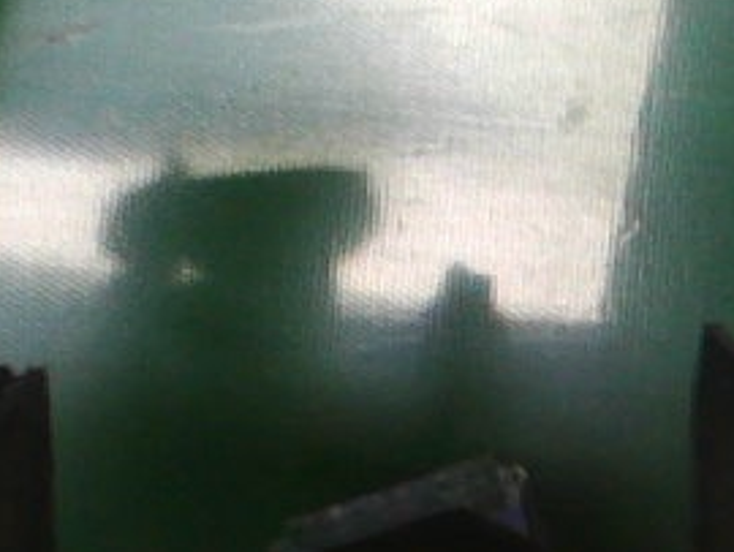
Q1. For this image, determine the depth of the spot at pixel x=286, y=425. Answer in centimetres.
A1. 20.0 cm

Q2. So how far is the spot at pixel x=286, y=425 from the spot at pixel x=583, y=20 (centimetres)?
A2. 7.5 cm

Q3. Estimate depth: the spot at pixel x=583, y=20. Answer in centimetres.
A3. 20.0 cm

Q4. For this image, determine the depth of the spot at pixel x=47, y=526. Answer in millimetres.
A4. 124 mm

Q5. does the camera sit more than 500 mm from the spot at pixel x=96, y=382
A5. no

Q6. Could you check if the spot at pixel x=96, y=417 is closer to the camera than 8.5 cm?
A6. no

